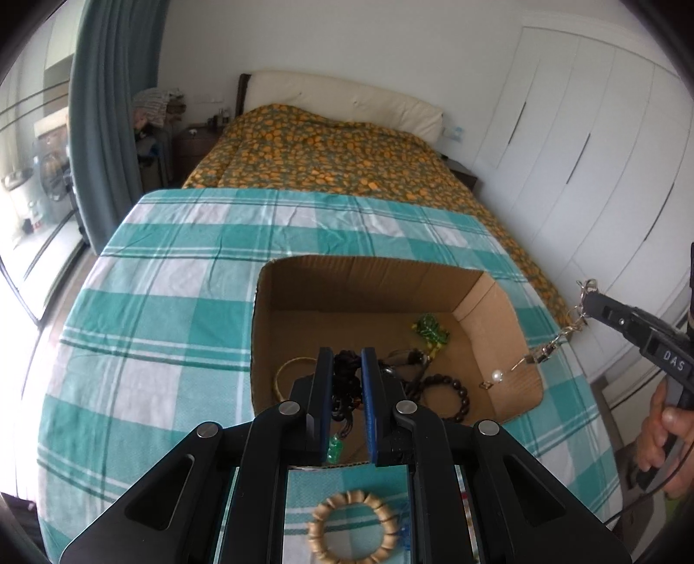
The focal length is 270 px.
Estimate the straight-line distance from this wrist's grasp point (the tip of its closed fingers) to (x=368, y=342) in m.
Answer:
0.198

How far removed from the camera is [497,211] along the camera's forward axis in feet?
7.252

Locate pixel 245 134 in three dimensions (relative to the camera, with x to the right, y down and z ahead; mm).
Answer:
(-670, -1031, 1514)

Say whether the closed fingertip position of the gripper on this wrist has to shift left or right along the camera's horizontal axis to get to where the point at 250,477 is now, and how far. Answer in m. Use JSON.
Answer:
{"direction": "left", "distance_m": 0.020}

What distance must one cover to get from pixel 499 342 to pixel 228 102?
2.404 m

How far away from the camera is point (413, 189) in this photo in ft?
4.800

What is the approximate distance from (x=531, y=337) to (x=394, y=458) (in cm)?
46.9

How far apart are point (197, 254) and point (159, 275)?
0.070 m

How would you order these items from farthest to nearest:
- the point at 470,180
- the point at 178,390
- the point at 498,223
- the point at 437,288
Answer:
the point at 470,180 → the point at 498,223 → the point at 437,288 → the point at 178,390

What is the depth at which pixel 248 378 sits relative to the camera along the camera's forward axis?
0.859 feet

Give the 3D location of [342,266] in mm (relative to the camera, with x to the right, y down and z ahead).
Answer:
(-2, -22, 286)

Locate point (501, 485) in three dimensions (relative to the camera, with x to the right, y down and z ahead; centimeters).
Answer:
(3.5, 4.4, 4.0)

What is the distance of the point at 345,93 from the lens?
168.3 cm

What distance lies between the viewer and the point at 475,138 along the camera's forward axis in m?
2.239

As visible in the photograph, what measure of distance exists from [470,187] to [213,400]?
267.9cm

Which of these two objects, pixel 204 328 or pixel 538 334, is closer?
pixel 204 328

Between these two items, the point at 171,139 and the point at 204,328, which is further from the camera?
the point at 171,139

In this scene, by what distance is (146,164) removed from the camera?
1.375 meters

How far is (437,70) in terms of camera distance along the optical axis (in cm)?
168.8

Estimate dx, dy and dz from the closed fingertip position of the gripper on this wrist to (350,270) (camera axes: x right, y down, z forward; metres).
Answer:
(0.007, -0.054, 0.162)

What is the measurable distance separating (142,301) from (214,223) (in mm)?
200

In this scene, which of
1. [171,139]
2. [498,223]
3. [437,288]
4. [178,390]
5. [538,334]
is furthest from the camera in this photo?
[171,139]

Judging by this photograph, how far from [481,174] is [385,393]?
116.41 inches

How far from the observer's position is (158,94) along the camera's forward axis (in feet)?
4.132

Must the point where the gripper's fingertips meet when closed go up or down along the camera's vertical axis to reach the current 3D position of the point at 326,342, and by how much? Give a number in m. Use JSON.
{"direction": "down", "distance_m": 0.030}

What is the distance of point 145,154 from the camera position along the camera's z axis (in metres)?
1.310

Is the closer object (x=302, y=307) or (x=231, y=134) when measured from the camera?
(x=302, y=307)
